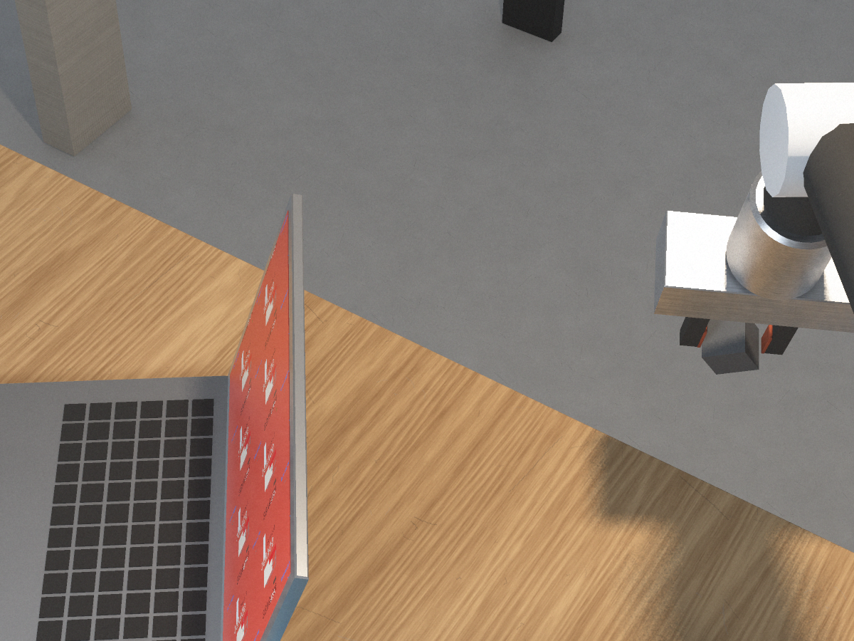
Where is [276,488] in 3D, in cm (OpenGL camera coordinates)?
(-9.1, -10.1, -96.1)

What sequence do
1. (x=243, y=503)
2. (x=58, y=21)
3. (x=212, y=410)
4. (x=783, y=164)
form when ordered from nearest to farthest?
(x=783, y=164) → (x=243, y=503) → (x=212, y=410) → (x=58, y=21)

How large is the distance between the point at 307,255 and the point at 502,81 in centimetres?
57.6

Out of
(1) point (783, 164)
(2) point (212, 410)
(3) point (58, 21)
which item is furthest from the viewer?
(3) point (58, 21)

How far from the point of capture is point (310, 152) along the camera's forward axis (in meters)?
2.808

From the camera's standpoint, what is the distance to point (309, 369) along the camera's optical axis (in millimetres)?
1238

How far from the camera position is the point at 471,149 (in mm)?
2819

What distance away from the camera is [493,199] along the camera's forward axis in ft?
8.962

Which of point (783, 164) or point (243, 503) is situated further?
point (243, 503)

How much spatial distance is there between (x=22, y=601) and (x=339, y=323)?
339 mm

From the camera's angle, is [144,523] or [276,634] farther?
[144,523]

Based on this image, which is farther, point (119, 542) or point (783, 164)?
point (119, 542)

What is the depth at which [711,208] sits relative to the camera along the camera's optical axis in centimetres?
272.5

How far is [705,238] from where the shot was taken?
1030mm

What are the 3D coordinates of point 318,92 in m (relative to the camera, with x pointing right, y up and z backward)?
(-0.199, 0.417, -2.922)

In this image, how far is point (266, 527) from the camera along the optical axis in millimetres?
970

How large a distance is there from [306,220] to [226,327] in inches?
56.34

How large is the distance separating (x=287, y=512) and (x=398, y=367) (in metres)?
0.338

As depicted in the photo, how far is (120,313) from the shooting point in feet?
4.184

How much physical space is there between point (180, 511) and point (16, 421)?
0.504 feet

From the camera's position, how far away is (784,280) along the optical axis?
38.79 inches

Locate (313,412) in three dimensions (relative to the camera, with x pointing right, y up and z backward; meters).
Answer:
(-0.086, -0.070, -1.208)

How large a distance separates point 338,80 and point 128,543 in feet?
6.353
